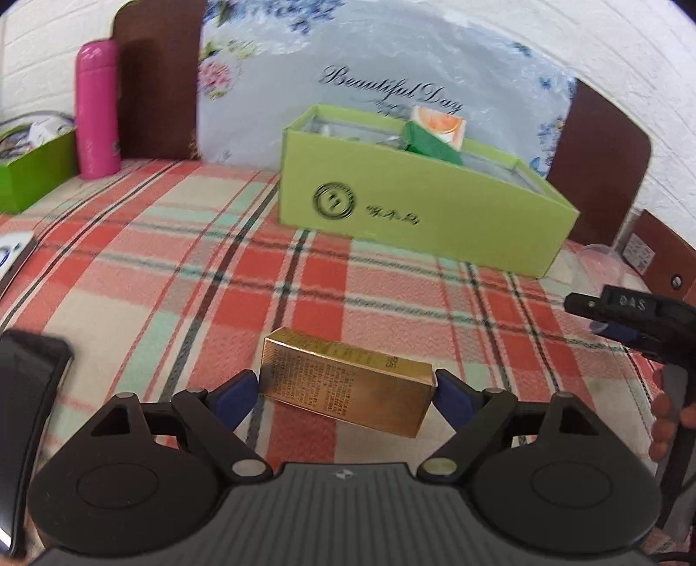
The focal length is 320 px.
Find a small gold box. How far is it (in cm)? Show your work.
Location: (337, 380)
Edge pixels: (261, 361), (430, 403)
Size in the image = √((430 − 261)² + (403 − 361)²) = 174 px
True size ≈ 7.4 cm
Depth = focal length × true size ÷ size in the image = 320 × 7.4 ÷ 174 = 13.6 cm
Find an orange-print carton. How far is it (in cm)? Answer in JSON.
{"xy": [448, 126], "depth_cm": 32.8}
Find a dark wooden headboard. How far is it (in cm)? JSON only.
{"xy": [603, 156], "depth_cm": 33.5}
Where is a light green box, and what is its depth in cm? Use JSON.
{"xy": [380, 193], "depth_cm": 25.2}
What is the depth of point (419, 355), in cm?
20.0
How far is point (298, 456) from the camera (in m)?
0.14
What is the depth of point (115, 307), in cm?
17.8
